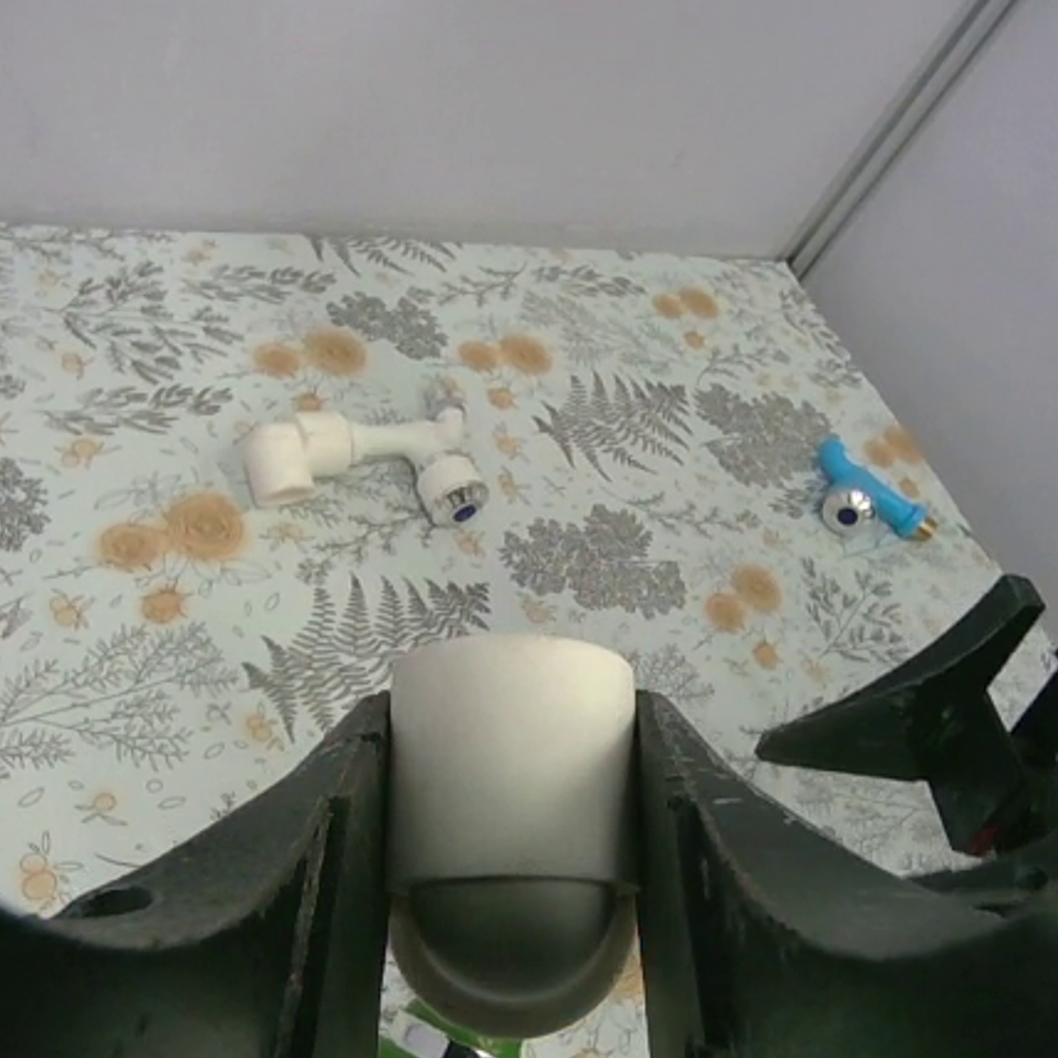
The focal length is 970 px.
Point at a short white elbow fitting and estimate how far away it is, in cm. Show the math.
Pixel: (512, 814)
Edges: (510, 636), (510, 1036)
Span in the image = 1036 - 636 = 400 px
Physical span ~ 5.1 cm
Depth = focal length * physical span / span in the image = 970 * 5.1 / 400 = 12.4 cm
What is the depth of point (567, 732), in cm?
12.3
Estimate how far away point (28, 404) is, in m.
0.522
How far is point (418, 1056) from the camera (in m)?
0.200
